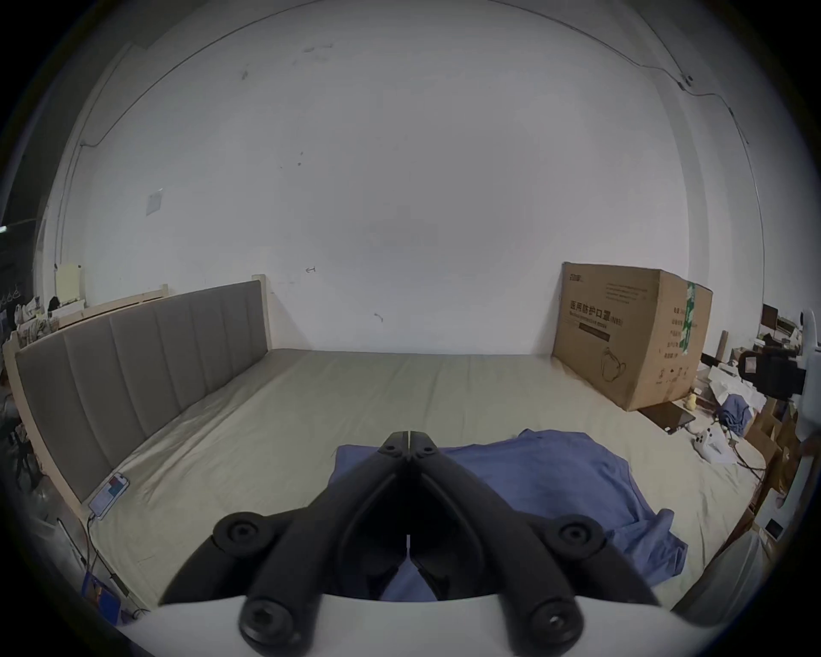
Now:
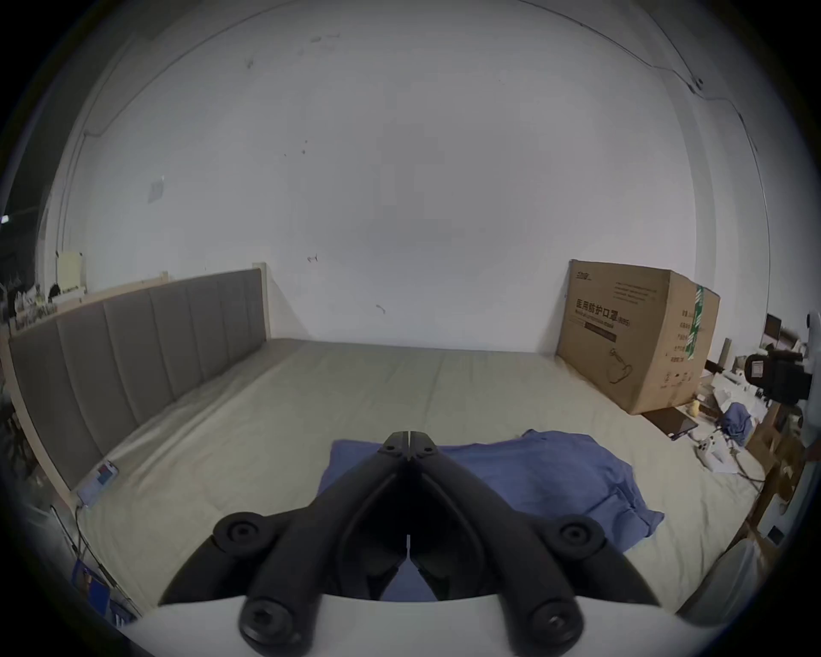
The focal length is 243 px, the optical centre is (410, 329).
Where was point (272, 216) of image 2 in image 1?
[270, 229]
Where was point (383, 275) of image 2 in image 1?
[380, 284]
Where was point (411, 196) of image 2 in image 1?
[405, 206]
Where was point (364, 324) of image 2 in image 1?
[363, 333]
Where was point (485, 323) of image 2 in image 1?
[482, 327]
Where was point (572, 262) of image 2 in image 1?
[565, 264]
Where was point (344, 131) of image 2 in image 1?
[338, 144]
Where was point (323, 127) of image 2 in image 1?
[317, 139]
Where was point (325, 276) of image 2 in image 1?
[323, 286]
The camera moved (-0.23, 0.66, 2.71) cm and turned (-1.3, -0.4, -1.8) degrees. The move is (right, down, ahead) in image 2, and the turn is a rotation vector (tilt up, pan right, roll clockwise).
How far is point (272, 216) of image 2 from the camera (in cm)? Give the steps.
Same point in image 1: (270, 229)
Lens distortion: too large to triangulate
Depth by eye: about 98.5 cm
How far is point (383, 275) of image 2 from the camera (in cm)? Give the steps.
Same point in image 1: (380, 284)
Lens distortion: small
With the camera's turn undone = (380, 284) rotated by (1.3, 0.4, 1.8) degrees = (383, 277)
Parallax in y = 277 - 275 = 2 px, too small to triangulate
Depth by eye: about 107.1 cm
